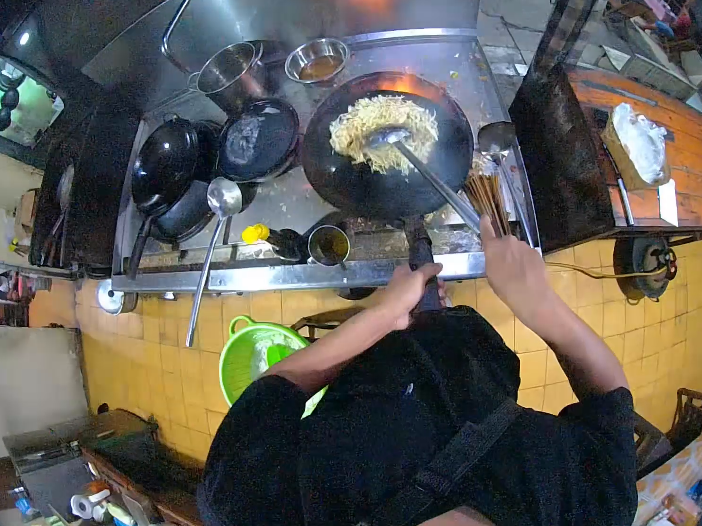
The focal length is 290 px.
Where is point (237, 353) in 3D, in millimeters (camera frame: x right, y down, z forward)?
(-356, 288, 839)

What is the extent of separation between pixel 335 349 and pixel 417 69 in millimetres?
862

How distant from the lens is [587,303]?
111.7 cm

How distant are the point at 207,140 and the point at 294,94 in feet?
1.057

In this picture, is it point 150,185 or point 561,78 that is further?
point 150,185

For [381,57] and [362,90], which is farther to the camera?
[381,57]

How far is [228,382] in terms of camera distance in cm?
82.3

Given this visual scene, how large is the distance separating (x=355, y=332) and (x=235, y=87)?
0.882 m

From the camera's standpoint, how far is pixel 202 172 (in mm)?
788

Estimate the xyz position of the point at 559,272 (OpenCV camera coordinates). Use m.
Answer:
(1.035, 0.055, 1.177)

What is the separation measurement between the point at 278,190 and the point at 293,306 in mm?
764

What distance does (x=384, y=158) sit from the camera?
26.03 inches

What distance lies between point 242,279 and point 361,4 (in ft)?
4.532

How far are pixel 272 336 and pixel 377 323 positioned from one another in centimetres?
57.9

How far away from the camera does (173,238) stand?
83.1cm

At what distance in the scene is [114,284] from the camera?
905 mm

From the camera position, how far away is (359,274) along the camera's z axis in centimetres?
69.8

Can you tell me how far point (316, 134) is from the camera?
0.673 metres

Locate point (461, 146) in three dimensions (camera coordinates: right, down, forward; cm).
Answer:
(28.6, -30.1, 67.4)

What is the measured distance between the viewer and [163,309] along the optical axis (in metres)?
1.556

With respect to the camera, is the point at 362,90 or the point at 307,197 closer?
the point at 362,90
